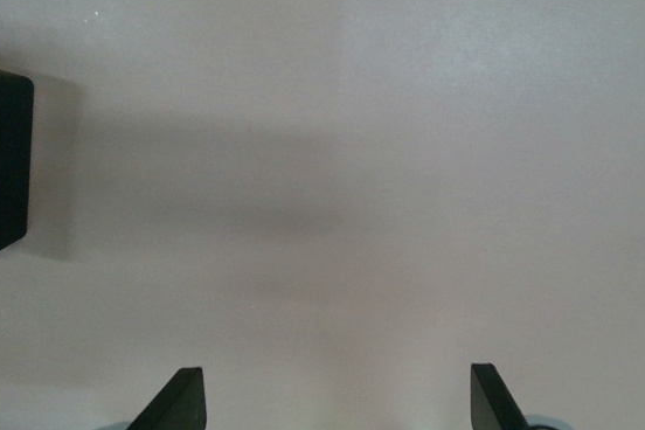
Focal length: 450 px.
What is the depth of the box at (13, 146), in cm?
58.7
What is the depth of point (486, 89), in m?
0.555
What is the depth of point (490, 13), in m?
0.531
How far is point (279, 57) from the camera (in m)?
0.554
